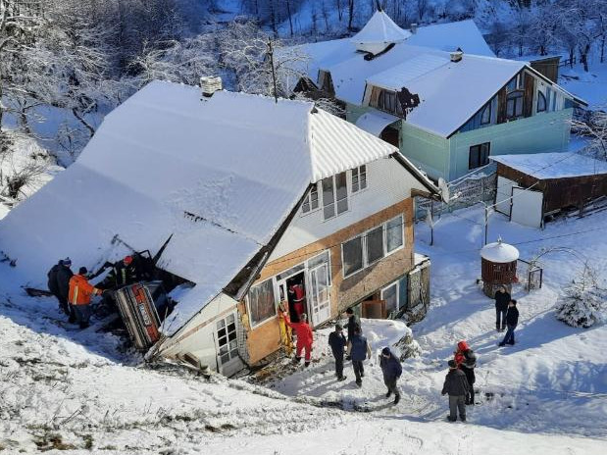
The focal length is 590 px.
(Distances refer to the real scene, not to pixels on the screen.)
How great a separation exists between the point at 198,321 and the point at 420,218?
52.5 feet

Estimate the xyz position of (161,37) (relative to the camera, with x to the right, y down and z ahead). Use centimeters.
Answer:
(-1172, -1565, 4832)

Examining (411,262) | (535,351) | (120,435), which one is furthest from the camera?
(411,262)

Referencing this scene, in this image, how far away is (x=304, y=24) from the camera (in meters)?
71.5

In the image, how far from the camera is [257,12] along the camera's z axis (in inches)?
2869

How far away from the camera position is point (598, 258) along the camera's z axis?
21.9 m

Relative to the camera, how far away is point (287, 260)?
1485 cm

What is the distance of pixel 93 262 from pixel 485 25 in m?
61.7

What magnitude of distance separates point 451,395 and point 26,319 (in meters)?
9.14

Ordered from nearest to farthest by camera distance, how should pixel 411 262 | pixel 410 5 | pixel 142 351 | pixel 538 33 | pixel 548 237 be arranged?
pixel 142 351, pixel 411 262, pixel 548 237, pixel 538 33, pixel 410 5

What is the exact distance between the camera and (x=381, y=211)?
17.3m

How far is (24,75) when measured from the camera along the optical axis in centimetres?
3629

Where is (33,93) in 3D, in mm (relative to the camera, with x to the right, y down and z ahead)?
(-17057, -8472, 37221)

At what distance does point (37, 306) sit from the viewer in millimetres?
14398

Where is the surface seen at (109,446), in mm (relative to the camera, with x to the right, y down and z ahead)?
(-2758, 3112, 8468)

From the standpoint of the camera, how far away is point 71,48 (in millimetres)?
42210

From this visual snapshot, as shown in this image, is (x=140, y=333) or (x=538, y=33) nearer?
(x=140, y=333)

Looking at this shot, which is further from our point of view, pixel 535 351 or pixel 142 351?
pixel 535 351

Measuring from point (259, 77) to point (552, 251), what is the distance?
22.1 meters

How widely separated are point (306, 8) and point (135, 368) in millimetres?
70043

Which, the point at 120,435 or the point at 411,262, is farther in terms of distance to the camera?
the point at 411,262

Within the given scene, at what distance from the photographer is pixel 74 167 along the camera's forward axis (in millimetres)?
18966

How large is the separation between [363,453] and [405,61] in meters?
29.8
